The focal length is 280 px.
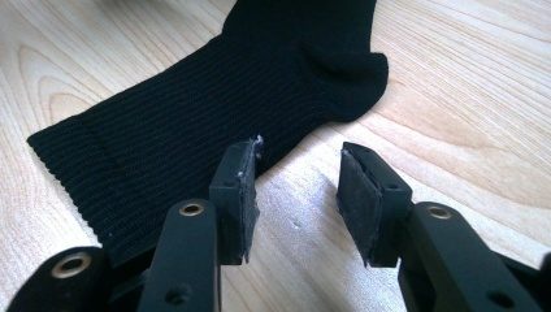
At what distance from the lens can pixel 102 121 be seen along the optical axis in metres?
0.110

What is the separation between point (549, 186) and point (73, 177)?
18.7cm

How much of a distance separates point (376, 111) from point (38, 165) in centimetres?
14.8

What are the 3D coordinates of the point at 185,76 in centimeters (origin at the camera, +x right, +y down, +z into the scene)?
(-4.3, -3.9, 13.7)

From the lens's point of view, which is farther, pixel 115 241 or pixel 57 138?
pixel 57 138

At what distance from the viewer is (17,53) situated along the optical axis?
0.485ft

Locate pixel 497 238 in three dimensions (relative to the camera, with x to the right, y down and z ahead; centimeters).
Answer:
(8.1, 3.0, 10.2)

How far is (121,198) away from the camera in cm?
9.4

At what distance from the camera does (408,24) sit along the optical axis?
6.47 inches

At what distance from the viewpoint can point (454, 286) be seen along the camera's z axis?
0.048 m

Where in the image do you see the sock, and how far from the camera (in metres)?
(195, 122), 0.115 metres

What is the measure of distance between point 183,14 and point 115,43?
4.2cm

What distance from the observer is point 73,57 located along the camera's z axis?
147 millimetres

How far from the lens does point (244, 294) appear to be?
92mm

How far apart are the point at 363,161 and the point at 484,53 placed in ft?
0.416

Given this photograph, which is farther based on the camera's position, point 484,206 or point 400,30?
point 400,30

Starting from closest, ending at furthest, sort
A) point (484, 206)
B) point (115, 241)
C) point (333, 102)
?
point (115, 241), point (484, 206), point (333, 102)

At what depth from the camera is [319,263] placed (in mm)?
97
